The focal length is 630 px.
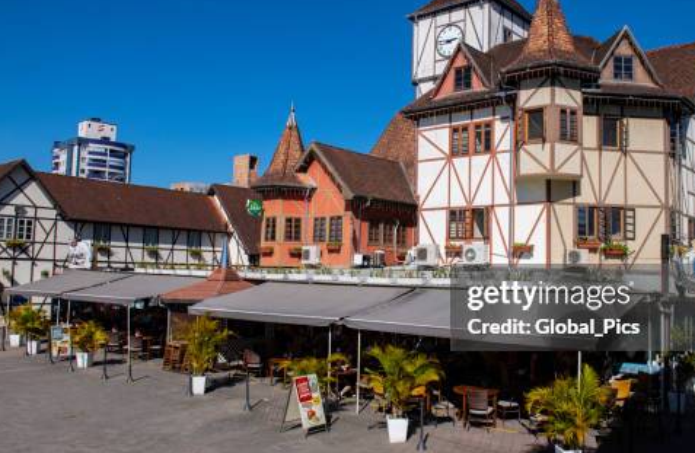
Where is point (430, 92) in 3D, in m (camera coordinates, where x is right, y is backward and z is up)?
(3.52, -26.47, 5.68)

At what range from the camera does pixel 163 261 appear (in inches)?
1568

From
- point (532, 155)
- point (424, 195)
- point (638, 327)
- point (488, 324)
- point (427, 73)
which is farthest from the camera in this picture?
point (427, 73)

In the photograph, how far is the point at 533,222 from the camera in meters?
22.4

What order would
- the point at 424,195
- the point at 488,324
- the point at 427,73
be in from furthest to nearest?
the point at 427,73 > the point at 424,195 > the point at 488,324

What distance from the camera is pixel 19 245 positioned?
34.6 meters

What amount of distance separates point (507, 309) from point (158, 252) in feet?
97.9

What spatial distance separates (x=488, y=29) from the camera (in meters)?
33.1

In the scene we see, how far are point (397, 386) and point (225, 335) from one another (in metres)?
6.45

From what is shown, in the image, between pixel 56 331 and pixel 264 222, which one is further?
pixel 264 222

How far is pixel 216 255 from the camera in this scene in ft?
138

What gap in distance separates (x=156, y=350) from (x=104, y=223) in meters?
15.9

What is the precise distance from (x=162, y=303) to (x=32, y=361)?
5943mm

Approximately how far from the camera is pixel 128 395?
55.9ft

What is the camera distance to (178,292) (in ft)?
69.2

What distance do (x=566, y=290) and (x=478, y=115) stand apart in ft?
39.2

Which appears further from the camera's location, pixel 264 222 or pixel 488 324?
pixel 264 222

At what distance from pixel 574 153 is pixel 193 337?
13.9 meters

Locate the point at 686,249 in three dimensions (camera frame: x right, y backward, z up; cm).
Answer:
(1110, -2025, -76)

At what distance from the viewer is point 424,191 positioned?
2589cm

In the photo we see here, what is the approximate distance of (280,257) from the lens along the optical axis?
28.4 m

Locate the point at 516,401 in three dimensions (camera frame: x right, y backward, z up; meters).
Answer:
(4.03, -14.99, -4.16)

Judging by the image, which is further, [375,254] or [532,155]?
[375,254]
